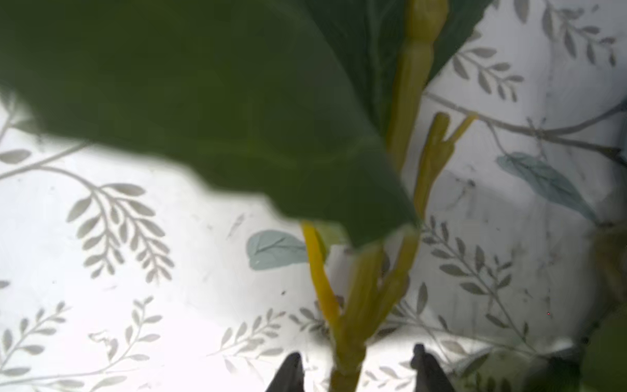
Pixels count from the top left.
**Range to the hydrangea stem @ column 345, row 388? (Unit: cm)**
10.8 centimeters

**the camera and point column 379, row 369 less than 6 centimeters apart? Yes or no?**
No

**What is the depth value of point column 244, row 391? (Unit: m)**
0.113 meters

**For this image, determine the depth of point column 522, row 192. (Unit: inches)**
3.8 inches

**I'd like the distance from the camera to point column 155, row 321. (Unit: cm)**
11.1 centimeters

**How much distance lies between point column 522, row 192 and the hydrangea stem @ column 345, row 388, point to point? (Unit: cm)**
7.7 centimeters

